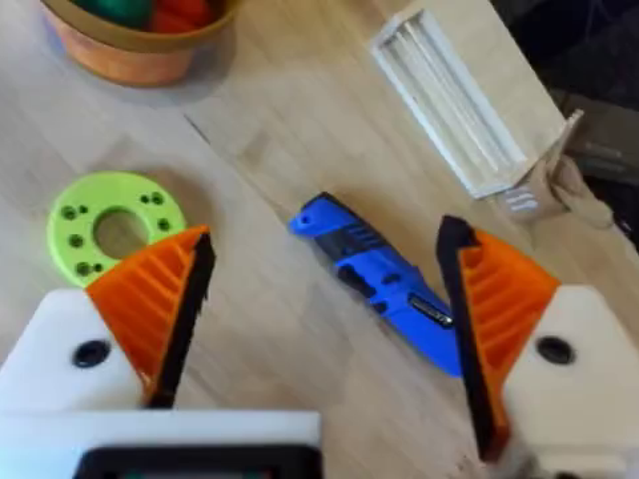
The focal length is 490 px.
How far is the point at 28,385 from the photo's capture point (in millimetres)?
104

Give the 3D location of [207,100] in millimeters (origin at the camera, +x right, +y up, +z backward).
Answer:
(-93, 115, -400)

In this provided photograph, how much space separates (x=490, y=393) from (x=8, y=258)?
321 millimetres

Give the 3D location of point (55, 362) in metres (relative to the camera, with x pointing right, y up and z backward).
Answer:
(-0.060, -0.028, -0.109)

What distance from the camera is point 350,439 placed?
1.280ft

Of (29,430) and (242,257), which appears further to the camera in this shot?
(242,257)

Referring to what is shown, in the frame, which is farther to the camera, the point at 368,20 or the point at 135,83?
the point at 368,20

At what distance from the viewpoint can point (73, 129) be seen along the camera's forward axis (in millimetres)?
351

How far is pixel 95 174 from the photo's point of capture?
1.095 ft

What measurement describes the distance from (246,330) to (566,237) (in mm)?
377

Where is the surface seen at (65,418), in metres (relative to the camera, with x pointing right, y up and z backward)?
(-0.050, -0.036, -0.097)

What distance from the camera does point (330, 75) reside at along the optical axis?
0.459 metres

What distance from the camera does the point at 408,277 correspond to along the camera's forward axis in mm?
400

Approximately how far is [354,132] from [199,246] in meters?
0.318

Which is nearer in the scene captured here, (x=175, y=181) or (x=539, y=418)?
(x=539, y=418)

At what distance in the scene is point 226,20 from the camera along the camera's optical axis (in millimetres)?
307

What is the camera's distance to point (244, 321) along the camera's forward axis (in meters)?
0.375

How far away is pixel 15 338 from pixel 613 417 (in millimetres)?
333

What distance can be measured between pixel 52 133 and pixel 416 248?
0.314m

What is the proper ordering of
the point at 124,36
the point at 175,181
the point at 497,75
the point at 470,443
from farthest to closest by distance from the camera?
the point at 497,75
the point at 470,443
the point at 175,181
the point at 124,36

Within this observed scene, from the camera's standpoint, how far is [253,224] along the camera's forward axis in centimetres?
39.5

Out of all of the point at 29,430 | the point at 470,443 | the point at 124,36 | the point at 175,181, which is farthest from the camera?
the point at 470,443

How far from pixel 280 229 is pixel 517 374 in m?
0.307
